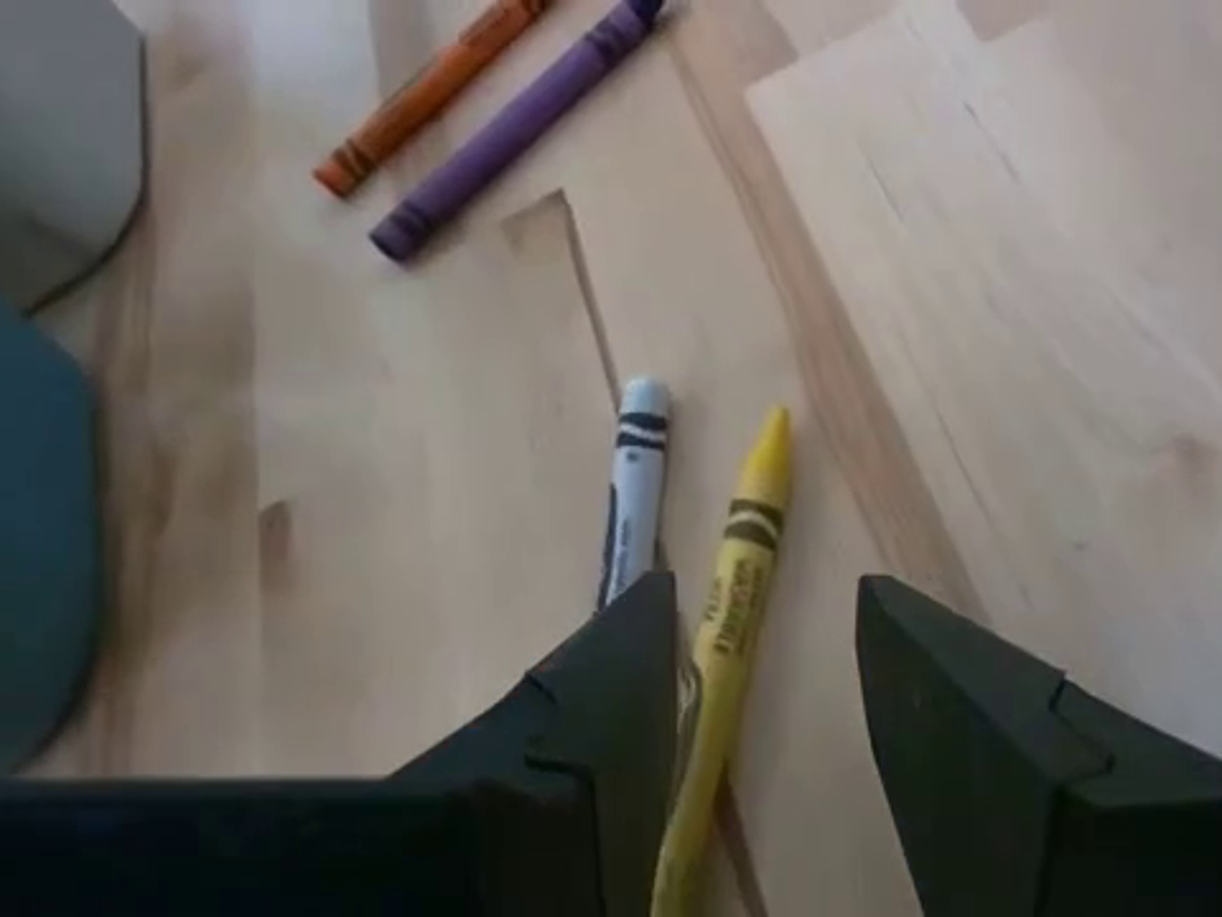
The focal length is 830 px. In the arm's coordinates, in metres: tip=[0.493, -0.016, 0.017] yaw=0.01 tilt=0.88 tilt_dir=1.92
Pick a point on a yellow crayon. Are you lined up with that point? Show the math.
Yellow crayon: pixel (726, 612)
Spot straight below the gripper: (807, 642)
Error right in the picture ~ -0.010 m
Error up in the picture ~ 0.004 m
Picture right, in the arm's axes = (cos(yaw), sin(yaw)) = (cos(0.01), sin(0.01)) = (1.000, 0.010)
Picture up, in the arm's axes = (-sin(yaw), cos(yaw)) = (-0.010, 1.000)
Move = error right * picture right + error up * picture up = -0.010 * (1.000, 0.010) + 0.004 * (-0.010, 1.000) = (-0.010, 0.004) m
Goal = tip + move = (0.493, -0.016) + (-0.010, 0.004) = (0.483, -0.012) m
Length of the move = sqrt((-0.010)**2 + 0.004**2) = 0.011 m
Lined up (within 0.02 m)? 0.011 < 0.02, so yes
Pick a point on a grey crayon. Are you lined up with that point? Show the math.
Grey crayon: pixel (632, 485)
Spot straight below the gripper: (807, 642)
Error right in the picture ~ -0.026 m
Error up in the picture ~ 0.027 m
Picture right, in the arm's axes = (cos(yaw), sin(yaw)) = (cos(0.01), sin(0.01)) = (1.000, 0.010)
Picture up, in the arm's axes = (-sin(yaw), cos(yaw)) = (-0.010, 1.000)
Move = error right * picture right + error up * picture up = -0.026 * (1.000, 0.010) + 0.027 * (-0.010, 1.000) = (-0.026, 0.027) m
Goal = tip + move = (0.493, -0.016) + (-0.026, 0.027) = (0.467, 0.011) m
Length of the move = sqrt((-0.026)**2 + 0.027**2) = 0.037 m
Lined up (within 0.02 m)? 0.037 >= 0.02, so no
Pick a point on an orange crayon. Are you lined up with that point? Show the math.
Orange crayon: pixel (426, 95)
Spot straight below the gripper: (807, 642)
Error right in the picture ~ -0.085 m
Error up in the picture ~ 0.143 m
Picture right, in the arm's axes = (cos(yaw), sin(yaw)) = (cos(0.01), sin(0.01)) = (1.000, 0.010)
Picture up, in the arm's axes = (-sin(yaw), cos(yaw)) = (-0.010, 1.000)
Move = error right * picture right + error up * picture up = -0.085 * (1.000, 0.010) + 0.143 * (-0.010, 1.000) = (-0.086, 0.142) m
Goal = tip + move = (0.493, -0.016) + (-0.086, 0.142) = (0.407, 0.126) m
Length of the move = sqrt((-0.086)**2 + 0.142**2) = 0.166 m
Lined up (within 0.02 m)? 0.166 >= 0.02, so no
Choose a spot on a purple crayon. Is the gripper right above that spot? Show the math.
Purple crayon: pixel (518, 128)
Spot straight below the gripper: (807, 642)
Error right in the picture ~ -0.057 m
Error up in the picture ~ 0.122 m
Picture right, in the arm's axes = (cos(yaw), sin(yaw)) = (cos(0.01), sin(0.01)) = (1.000, 0.010)
Picture up, in the arm's axes = (-sin(yaw), cos(yaw)) = (-0.010, 1.000)
Move = error right * picture right + error up * picture up = -0.057 * (1.000, 0.010) + 0.122 * (-0.010, 1.000) = (-0.058, 0.121) m
Goal = tip + move = (0.493, -0.016) + (-0.058, 0.121) = (0.435, 0.105) m
Length of the move = sqrt((-0.058)**2 + 0.121**2) = 0.134 m
Lined up (within 0.02 m)? 0.134 >= 0.02, so no
